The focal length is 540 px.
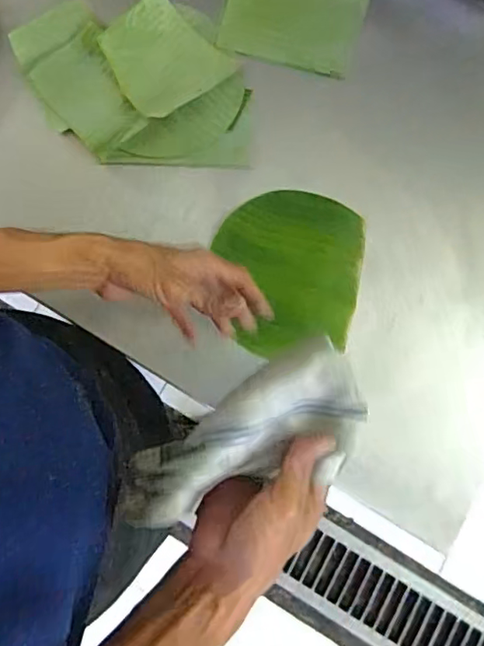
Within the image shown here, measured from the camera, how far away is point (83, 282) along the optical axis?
441 millimetres

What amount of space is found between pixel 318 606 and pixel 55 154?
1.35 metres

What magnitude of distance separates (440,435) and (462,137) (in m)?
0.35

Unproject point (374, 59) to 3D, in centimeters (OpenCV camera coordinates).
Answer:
(16.2, -33.8, 63.8)

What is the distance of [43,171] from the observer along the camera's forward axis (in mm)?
630

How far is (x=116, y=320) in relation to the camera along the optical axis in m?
0.61

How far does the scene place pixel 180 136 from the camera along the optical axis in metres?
0.60

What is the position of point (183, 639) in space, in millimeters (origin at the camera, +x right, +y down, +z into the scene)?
(-41, 191, 378)

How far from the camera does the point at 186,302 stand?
43.6 cm

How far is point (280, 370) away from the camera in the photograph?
1.347 feet

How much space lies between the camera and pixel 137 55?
593 millimetres

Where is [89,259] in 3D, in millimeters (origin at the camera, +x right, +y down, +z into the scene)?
(-127, -59, 428)

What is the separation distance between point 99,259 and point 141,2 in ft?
1.23

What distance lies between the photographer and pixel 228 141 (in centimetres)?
61.5

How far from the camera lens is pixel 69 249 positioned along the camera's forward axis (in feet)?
1.38
